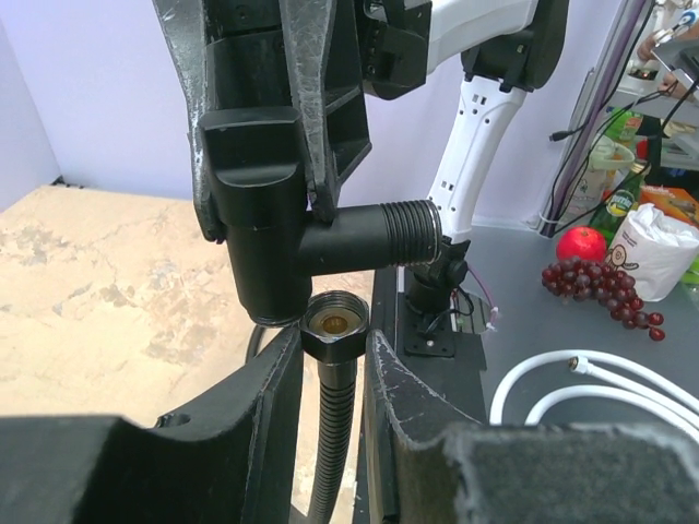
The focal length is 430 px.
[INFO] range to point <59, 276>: 663 millimeters.
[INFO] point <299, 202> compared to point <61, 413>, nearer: Point <299, 202>.
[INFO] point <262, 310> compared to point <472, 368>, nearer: Point <262, 310>.
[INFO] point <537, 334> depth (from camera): 632 millimeters.
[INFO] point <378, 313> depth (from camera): 655 millimeters.
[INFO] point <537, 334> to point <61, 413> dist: 631 millimeters.
